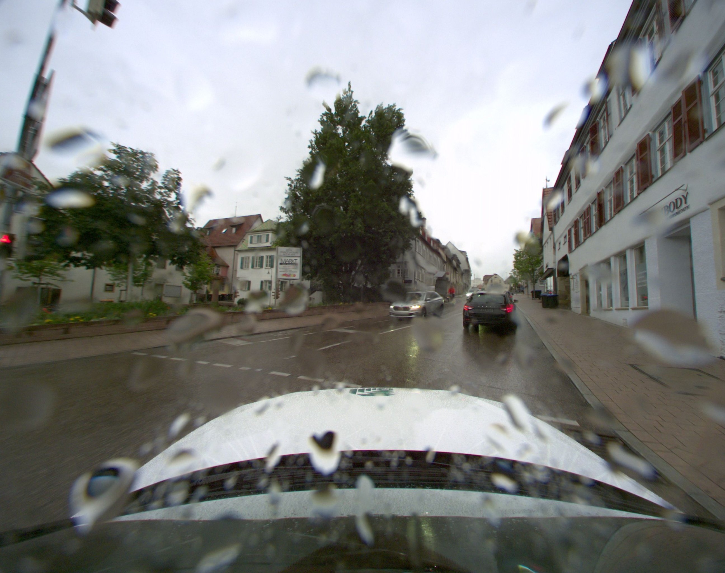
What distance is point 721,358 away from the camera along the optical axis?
556 cm

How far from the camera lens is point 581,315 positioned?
1384cm

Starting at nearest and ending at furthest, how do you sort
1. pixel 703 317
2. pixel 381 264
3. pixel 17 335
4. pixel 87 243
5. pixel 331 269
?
1. pixel 703 317
2. pixel 17 335
3. pixel 87 243
4. pixel 331 269
5. pixel 381 264

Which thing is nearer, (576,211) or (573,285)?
(576,211)

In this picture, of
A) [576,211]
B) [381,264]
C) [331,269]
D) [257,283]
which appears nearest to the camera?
[576,211]

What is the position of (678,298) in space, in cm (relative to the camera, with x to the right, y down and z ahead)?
(861, 39, 752)

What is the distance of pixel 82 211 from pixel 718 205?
63.8 feet

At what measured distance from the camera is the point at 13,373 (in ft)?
16.5

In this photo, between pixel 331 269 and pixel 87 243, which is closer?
pixel 87 243

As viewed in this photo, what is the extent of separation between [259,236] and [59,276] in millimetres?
21007

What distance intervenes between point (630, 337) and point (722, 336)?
2.33 m

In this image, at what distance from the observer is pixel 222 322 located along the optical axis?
1138 centimetres

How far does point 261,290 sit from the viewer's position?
3581cm

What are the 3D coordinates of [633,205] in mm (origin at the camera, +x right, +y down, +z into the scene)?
(8740, -2573, 8909)

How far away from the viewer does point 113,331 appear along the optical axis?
8.89m

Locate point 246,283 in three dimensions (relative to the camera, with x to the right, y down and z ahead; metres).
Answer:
(-16.65, -0.18, 37.36)

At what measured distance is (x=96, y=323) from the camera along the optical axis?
8.57m

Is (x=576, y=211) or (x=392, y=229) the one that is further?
(x=392, y=229)

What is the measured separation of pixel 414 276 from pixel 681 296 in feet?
70.4

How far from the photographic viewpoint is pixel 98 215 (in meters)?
10.6

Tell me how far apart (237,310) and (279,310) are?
1956 mm

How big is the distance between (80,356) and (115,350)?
2.17 ft

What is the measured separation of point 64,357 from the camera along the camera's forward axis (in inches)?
247
